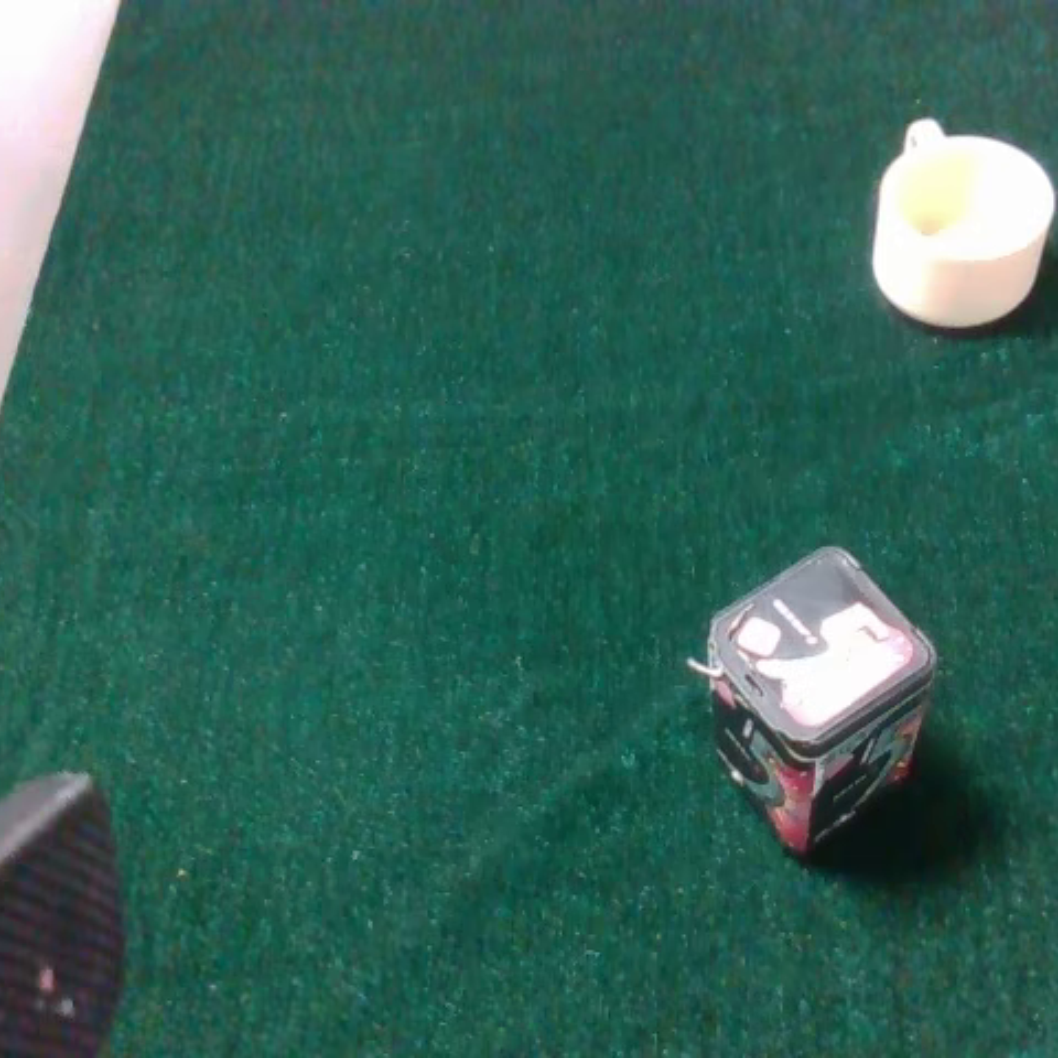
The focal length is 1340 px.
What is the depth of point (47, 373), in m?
0.500
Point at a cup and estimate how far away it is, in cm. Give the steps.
Location: (964, 199)
Opposite edges: (930, 322), (986, 136)
Size in pixels = √((986 - 930)² + (322 - 136)²) = 194 px
Actual size ≈ 6.4 cm
Depth = focal length · actual size / size in pixels = 1340 · 6.4 / 194 = 44.2 cm
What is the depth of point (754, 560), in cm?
42.4
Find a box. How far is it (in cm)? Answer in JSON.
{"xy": [816, 671], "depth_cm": 31.3}
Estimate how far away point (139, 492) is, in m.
0.466
